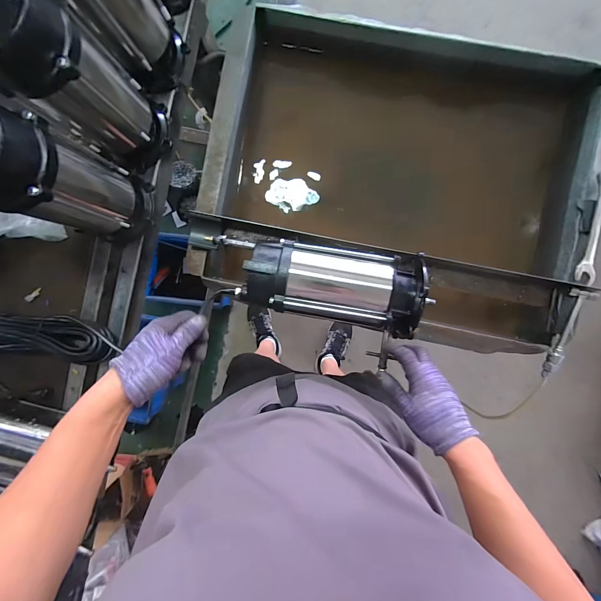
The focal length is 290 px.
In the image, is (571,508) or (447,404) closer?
(447,404)

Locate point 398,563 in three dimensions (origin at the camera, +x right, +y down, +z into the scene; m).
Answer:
(0.063, 0.167, 0.194)

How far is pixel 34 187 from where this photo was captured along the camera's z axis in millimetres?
354

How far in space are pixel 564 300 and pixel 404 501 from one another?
529 millimetres

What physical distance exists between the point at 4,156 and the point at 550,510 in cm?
223.1

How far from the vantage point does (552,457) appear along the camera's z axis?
1380 millimetres

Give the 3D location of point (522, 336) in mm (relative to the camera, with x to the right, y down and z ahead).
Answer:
(495, 79, 664)

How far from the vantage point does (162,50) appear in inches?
20.96

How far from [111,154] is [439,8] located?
5.323ft

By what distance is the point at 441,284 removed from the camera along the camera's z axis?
0.577m

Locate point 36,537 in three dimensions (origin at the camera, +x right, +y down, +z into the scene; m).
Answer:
(-0.237, 0.212, 0.271)

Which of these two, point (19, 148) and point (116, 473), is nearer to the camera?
point (19, 148)

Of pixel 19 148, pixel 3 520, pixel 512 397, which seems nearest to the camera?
pixel 3 520

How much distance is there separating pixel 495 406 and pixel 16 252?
173.0 centimetres

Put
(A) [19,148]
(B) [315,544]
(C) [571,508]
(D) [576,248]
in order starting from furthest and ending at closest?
1. (C) [571,508]
2. (D) [576,248]
3. (A) [19,148]
4. (B) [315,544]

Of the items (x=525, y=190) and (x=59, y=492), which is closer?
(x=59, y=492)

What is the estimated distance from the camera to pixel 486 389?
1.349 m

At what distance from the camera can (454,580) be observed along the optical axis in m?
0.189

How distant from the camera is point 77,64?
0.369m

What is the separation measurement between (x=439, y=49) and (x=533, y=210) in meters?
0.433

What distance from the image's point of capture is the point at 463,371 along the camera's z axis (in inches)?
54.99

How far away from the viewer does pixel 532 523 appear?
35.8 centimetres

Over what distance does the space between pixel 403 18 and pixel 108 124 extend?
1648 millimetres
